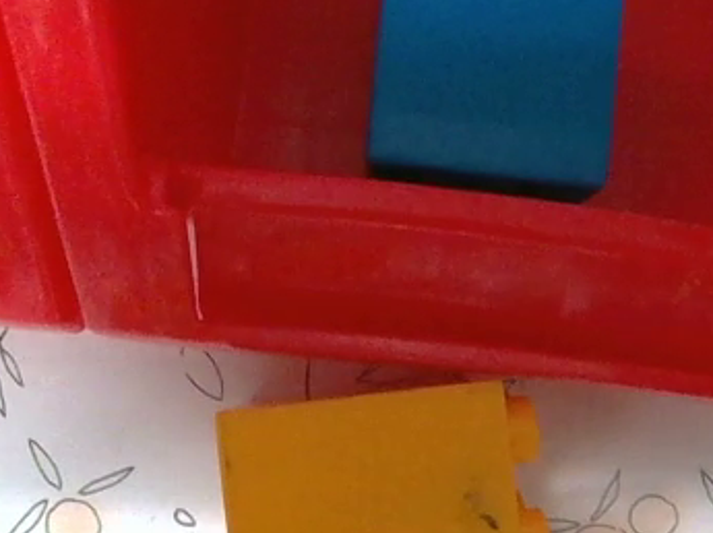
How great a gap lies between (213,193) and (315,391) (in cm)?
5.4

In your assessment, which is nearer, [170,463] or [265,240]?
[265,240]

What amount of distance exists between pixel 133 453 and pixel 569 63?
0.09m

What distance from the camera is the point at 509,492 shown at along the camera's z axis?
103 millimetres

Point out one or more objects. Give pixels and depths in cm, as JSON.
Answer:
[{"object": "orange-yellow brick", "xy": [377, 509], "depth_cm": 10.3}, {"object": "blue brick", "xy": [501, 34], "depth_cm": 10.6}, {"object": "red tray", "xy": [552, 292], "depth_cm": 9.8}]

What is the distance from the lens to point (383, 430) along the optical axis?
10.5 centimetres

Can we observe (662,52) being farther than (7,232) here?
Yes

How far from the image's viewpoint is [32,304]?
0.10 metres

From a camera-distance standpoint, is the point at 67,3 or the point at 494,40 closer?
the point at 67,3

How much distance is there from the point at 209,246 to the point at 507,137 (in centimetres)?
4.0

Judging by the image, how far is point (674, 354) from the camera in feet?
0.34

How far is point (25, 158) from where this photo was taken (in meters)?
0.09

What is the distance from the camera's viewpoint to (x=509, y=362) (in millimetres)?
104

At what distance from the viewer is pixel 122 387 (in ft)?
0.45

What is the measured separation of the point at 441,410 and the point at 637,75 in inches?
2.85

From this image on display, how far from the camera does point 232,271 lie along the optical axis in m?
0.10

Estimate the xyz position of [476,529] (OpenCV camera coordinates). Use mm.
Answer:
(16, 35, 103)

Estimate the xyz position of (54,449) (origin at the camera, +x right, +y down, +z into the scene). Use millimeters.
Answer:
(-51, 31, 136)
